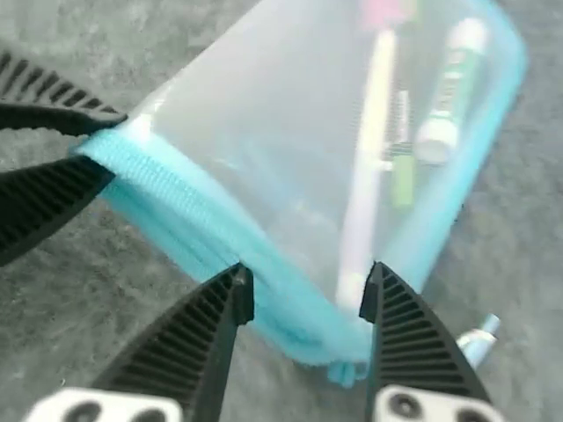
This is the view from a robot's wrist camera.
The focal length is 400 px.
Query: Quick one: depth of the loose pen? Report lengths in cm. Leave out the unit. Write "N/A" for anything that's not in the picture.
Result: 20
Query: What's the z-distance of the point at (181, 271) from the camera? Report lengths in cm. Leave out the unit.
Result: 18
